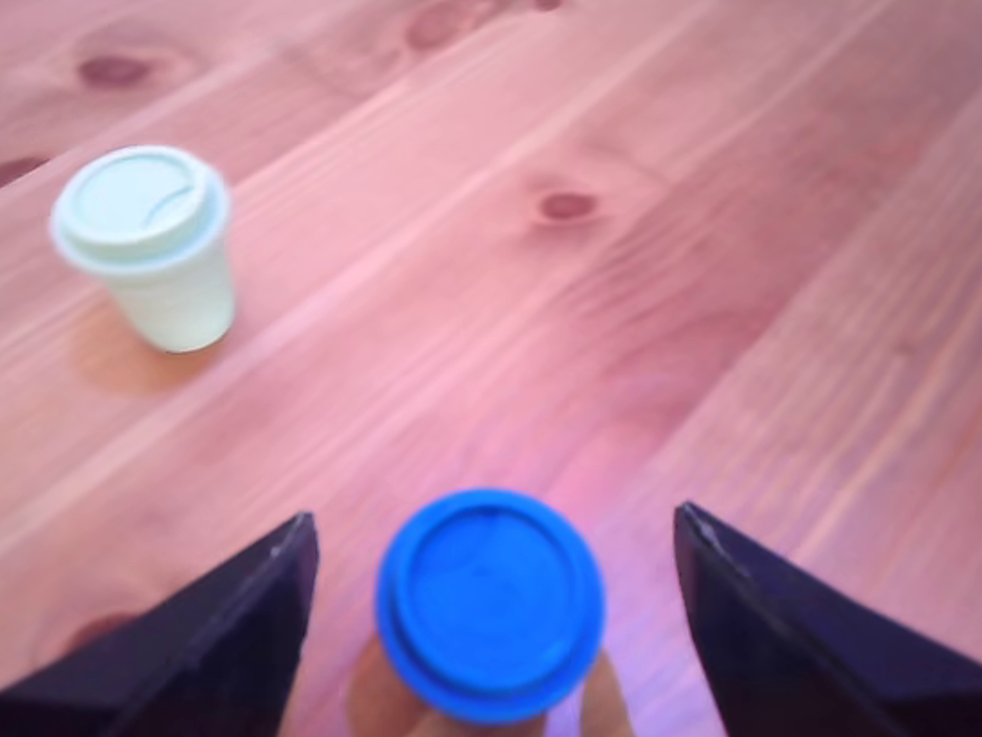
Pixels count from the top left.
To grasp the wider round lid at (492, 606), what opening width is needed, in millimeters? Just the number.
35
